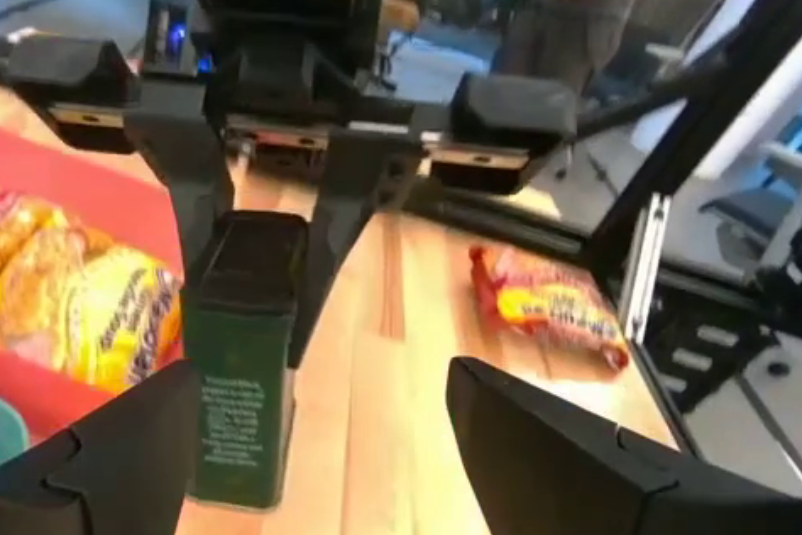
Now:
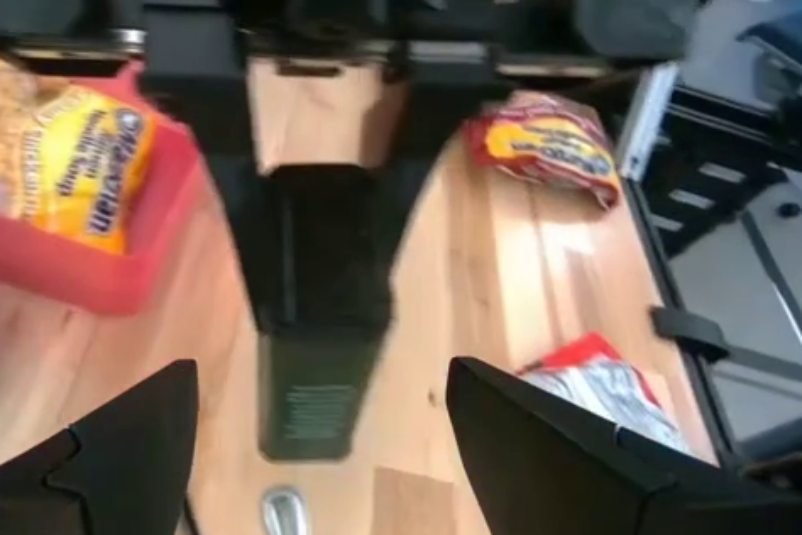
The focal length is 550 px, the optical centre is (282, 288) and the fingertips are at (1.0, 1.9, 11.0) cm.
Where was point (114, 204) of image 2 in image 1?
[150, 357]
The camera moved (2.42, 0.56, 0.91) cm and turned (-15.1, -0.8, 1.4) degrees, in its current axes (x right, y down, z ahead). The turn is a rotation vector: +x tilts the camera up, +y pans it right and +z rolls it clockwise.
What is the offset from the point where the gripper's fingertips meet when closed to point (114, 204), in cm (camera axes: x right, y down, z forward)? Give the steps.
Same point in image 1: (150, 357)
Lens distortion: small
With the camera's turn undone = (150, 357) rotated by (15.1, 0.8, -1.4) degrees = (158, 214)
Parallax in x = 158 - 114 = 44 px
Pixels from centre = 158 - 282 = -124 px
Depth = (focal length * move right - pixels from centre * move ahead) / parallax = (550 * 2.42 - (-124) * 0.91) / 44 = (1331 - (-112.84)) / 44 = 1443.84 / 44 = 32.8 cm
Right of the camera = (x - centre x) * depth / focal length = (114 - 282) * 32.8 / 550 = -10.0 cm
Down from the camera = (y - centre y) * depth / focal length = (204 - 288) * 32.8 / 550 = -5.0 cm
Offset = (right, down, depth) - fingertips = (-10.0, -5.0, 32.8) - (1.0, 1.9, 11.0) = (-11.0, -6.9, 21.8) cm
Would closing now pinch that exact spot? no
